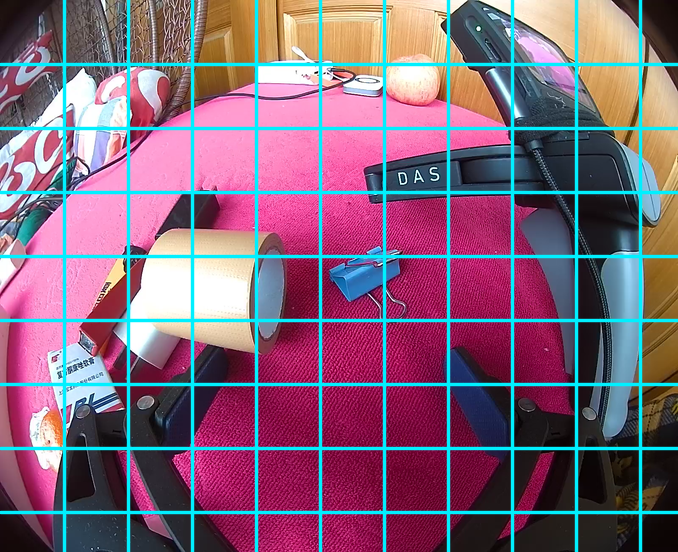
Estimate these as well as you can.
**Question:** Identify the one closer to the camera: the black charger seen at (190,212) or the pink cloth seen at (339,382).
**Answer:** the pink cloth

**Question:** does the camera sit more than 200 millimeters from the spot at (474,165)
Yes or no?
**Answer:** no

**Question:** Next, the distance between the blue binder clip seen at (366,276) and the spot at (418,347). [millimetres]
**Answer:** about 43 millimeters

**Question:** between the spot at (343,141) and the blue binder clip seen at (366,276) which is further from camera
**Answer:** the spot at (343,141)

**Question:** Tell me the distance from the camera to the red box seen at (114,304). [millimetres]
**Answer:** about 93 millimeters

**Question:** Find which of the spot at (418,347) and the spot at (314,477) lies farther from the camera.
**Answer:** the spot at (418,347)

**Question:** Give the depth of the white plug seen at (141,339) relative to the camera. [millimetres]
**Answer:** about 92 millimeters

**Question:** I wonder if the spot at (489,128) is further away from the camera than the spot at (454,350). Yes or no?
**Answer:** yes

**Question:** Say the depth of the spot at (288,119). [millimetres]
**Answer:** about 275 millimeters

